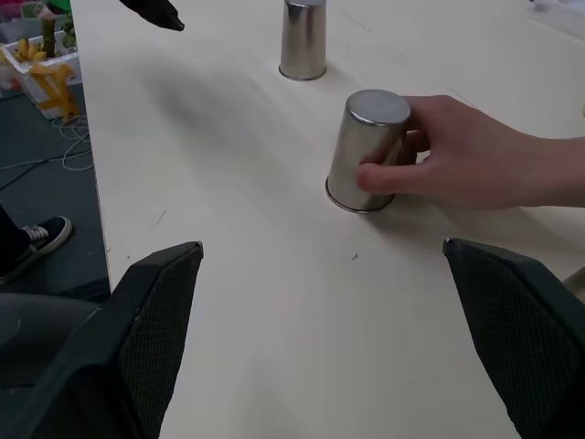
the surface at (112,228) further from lens than the surface at (271,153)
Answer yes or no. No
Relative to the camera, is the surface at (341,132) nearer than the surface at (26,324)? Answer yes or no. Yes
How do the surface at (197,215) and the surface at (360,284) compare, which is closer to the camera? surface at (360,284)
Please report the distance between the lens and the surface at (555,219). (Unit: centimetres) 28.3
